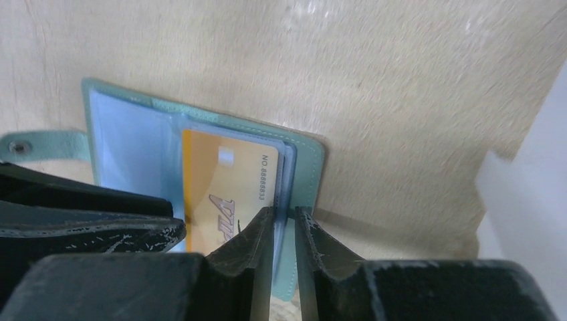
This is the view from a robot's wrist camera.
From the end effector fingertips to the tan-orange credit card at x=229, y=164 it is 1.5 in.
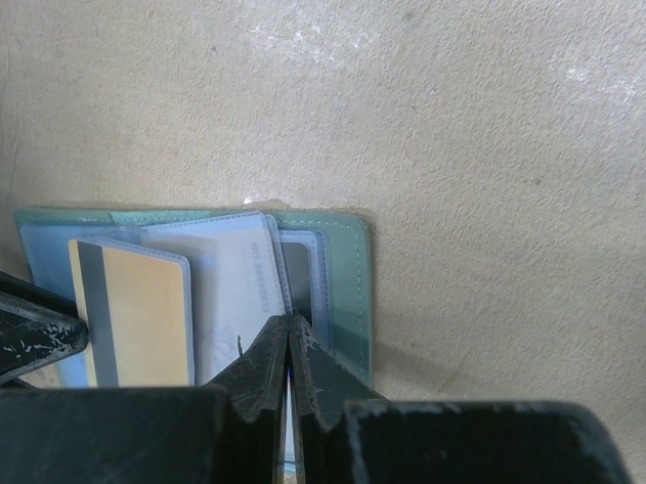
From the end effector fingertips to the dark strip at x=93, y=273 it is 3.2 in.
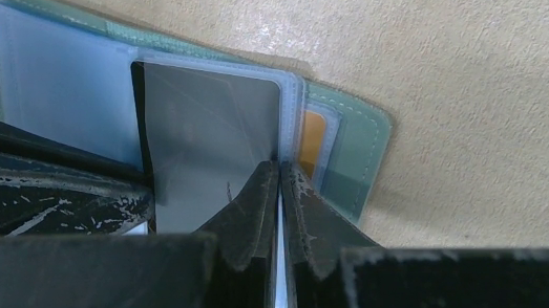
From the end effector fingertips to the tan-orange credit card at x=314, y=121 it is 0.8 in.
